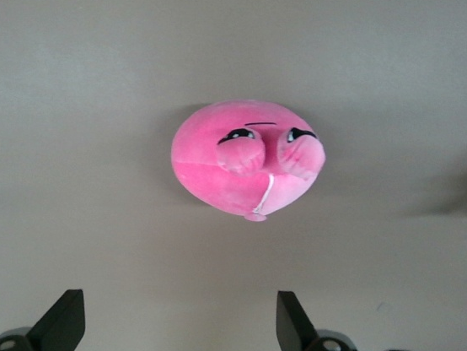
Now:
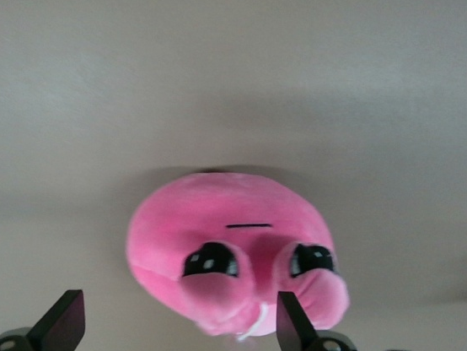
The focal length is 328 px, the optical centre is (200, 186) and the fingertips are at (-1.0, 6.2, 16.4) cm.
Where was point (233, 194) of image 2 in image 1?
[249, 106]
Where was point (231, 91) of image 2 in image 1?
[245, 43]
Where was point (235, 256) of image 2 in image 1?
[252, 132]
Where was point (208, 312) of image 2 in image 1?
[237, 157]
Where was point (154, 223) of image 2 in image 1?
[193, 129]
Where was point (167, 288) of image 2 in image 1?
[204, 173]
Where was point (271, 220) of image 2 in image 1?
[275, 121]
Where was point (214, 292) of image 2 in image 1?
[240, 145]
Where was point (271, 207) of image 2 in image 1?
[275, 114]
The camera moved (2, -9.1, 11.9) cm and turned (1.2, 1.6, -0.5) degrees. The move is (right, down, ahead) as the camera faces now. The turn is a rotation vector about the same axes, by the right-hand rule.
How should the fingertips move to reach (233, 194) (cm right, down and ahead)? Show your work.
Match in image 1: (249, 106)
Lens distortion: small
Corrected for the turn = (249, 106) rotated by (-1.2, -1.6, 0.5) degrees = (240, 114)
Parallax in y = 114 - 194 = -80 px
Pixels from centre = 114 - 186 = -72 px
Depth = (focal length * move down - pixels from centre * move ahead) / parallax = (328 * (-9.1) - (-72) * 11.9) / (-80) = (-2984.8 - (-856.8)) / (-80) = -2128 / (-80) = 26.6 cm
Right of the camera = (x - centre x) * depth / focal length = (233 - 200) * 26.6 / 328 = 2.7 cm
Down from the camera = (y - centre y) * depth / focal length = (194 - 186) * 26.6 / 328 = 0.6 cm
From the fingertips = (right, down, depth) - fingertips = (2.7, 0.6, 26.6) - (-1.0, 6.2, 16.4) = (3.7, -5.6, 10.2) cm
Between the fingers? no
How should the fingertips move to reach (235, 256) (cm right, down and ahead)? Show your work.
Match in image 1: (252, 132)
Lens distortion: small
Corrected for the turn = (252, 132) rotated by (-1.2, -1.6, 0.5) degrees = (243, 140)
Parallax in y = 140 - 256 = -116 px
Pixels from centre = 140 - 186 = -46 px
Depth = (focal length * move down - pixels from centre * move ahead) / parallax = (328 * (-9.1) - (-46) * 11.9) / (-116) = (-2984.8 - (-547.4)) / (-116) = -2437.4 / (-116) = 21.0 cm
Right of the camera = (x - centre x) * depth / focal length = (235 - 200) * 21.0 / 328 = 2.2 cm
Down from the camera = (y - centre y) * depth / focal length = (256 - 186) * 21.0 / 328 = 4.5 cm
From the fingertips = (right, down, depth) - fingertips = (2.2, 4.5, 21.0) - (-1.0, 6.2, 16.4) = (3.2, -1.7, 4.6) cm
Between the fingers? no
